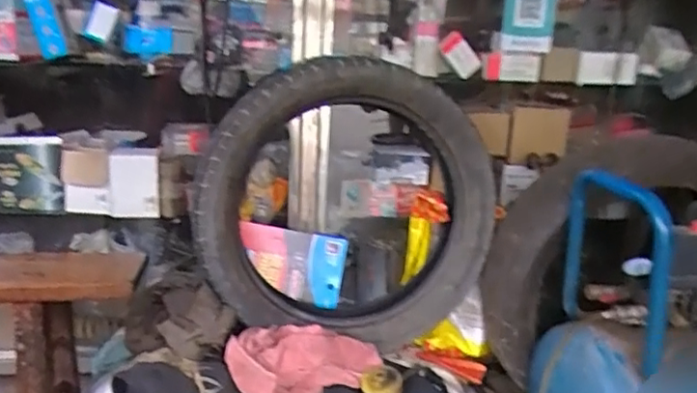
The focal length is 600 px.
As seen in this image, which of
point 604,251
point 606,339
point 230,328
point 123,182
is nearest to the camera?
point 606,339

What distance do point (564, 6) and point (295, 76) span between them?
1238 mm

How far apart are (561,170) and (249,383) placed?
687 millimetres

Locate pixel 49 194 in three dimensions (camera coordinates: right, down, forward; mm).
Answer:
(-607, -4, 1208)

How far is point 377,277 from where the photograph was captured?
4.160 ft

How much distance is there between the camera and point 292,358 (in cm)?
98.6

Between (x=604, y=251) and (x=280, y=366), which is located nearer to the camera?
(x=280, y=366)

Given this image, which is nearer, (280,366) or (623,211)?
(280,366)

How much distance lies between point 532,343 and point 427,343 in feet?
0.688

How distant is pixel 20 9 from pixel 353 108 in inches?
25.76

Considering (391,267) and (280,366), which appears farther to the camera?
(391,267)

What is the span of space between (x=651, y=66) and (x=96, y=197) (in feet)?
3.810

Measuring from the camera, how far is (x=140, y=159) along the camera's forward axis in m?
1.190

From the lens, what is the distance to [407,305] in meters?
1.156

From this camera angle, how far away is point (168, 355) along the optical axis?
3.312 feet

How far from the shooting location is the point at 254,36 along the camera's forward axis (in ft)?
3.921

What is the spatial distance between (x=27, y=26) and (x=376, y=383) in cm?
91.1

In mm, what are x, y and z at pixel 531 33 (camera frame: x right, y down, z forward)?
(365, -326, 1196)

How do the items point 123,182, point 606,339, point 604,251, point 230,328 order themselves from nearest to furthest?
point 606,339
point 230,328
point 123,182
point 604,251

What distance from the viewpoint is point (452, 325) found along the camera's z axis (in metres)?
1.219

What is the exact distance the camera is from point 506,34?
1162mm

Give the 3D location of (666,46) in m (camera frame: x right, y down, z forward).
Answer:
(0.638, -0.300, 1.204)

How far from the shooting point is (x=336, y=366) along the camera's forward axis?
39.63 inches
